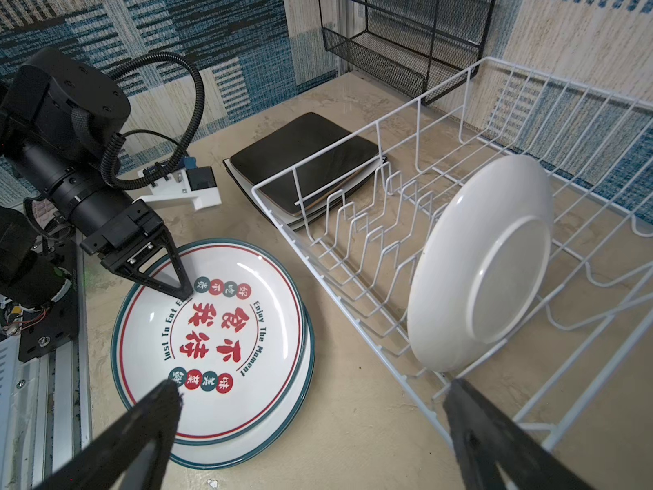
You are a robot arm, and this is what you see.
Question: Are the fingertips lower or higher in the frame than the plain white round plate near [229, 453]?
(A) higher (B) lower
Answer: (A)

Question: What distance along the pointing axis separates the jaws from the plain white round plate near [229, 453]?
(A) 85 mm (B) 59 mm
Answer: (A)

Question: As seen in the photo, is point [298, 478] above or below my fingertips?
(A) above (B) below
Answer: (B)

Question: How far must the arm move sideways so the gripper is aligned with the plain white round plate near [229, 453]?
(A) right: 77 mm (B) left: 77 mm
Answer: (B)

